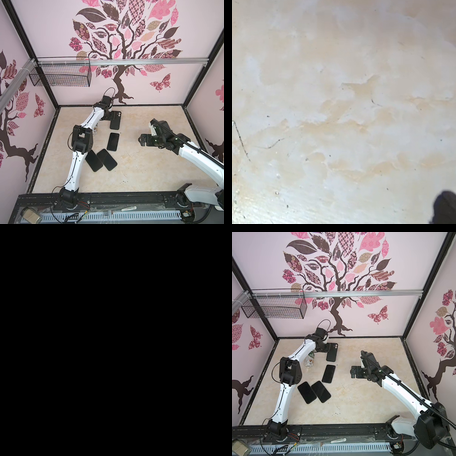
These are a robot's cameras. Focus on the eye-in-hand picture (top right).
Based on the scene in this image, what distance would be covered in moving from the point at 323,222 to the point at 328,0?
163 millimetres

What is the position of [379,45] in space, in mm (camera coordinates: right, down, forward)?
(26, -49, 244)

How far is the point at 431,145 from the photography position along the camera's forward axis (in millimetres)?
246

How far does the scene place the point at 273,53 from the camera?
256mm

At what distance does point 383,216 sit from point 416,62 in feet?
0.352

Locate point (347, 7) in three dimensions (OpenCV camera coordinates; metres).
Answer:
(0.002, -0.079, 0.244)

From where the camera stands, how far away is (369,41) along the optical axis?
0.802ft

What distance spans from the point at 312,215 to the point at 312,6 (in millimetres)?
156

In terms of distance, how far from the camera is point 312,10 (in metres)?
0.248

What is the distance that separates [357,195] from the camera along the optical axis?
0.843 ft

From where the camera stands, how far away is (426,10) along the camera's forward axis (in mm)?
237

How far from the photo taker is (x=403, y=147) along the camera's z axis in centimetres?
24.9

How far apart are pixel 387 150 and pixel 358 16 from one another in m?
0.097

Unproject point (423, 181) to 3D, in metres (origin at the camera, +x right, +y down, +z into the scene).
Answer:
(0.053, 0.042, 0.249)

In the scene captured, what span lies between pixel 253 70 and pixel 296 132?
0.203 feet

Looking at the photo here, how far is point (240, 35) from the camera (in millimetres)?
259

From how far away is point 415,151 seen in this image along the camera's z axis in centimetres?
24.8

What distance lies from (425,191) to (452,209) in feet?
0.489
